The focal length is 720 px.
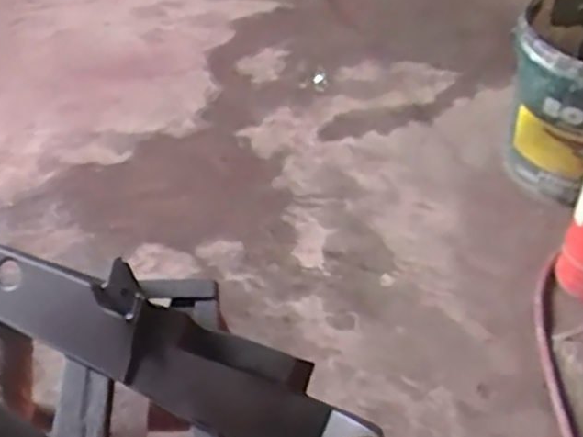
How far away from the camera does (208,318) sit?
0.747 m

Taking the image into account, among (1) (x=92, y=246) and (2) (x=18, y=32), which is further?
(2) (x=18, y=32)

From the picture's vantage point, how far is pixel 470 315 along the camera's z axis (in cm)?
121.4

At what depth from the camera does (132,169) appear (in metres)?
1.472

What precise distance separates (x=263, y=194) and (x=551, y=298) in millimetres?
544

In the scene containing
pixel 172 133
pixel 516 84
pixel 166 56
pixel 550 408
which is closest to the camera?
pixel 550 408

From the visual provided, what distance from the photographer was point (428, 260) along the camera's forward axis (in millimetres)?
1283

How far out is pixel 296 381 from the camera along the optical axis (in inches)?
26.80

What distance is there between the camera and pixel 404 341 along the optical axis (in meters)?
1.169

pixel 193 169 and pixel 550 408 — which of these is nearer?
pixel 550 408

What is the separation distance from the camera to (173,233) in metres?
1.342

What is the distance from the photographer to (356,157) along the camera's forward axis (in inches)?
57.87

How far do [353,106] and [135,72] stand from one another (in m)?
0.508

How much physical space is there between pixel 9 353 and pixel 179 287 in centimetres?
21.1

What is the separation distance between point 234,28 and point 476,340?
105.8 cm

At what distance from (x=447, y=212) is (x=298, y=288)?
32.9cm

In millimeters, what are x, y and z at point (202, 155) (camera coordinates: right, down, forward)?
(-189, -133, 1520)

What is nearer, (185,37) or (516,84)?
(516,84)

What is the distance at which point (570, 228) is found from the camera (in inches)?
49.26

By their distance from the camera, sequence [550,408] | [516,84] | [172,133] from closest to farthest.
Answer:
[550,408] → [516,84] → [172,133]

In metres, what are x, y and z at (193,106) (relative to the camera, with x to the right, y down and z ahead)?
(-0.220, -0.249, 1.602)

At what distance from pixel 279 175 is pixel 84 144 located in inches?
17.02

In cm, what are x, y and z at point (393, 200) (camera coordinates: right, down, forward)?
(18.8, -3.3, 138.3)
